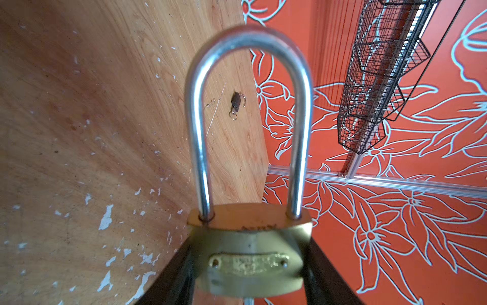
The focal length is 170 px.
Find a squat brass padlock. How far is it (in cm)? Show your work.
Position in the image: (249, 240)
Opposite edges: (192, 161), (306, 161)
Size in pixels = 306 - 192 = 114 px
Physical size: about 4.6 cm
Depth = focal length * physical size / size in pixels = 170 * 4.6 / 114 = 6.9 cm
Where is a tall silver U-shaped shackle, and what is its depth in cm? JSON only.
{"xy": [244, 36], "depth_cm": 5.5}
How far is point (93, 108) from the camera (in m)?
0.137
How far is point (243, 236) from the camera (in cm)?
7.4
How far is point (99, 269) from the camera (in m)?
0.147
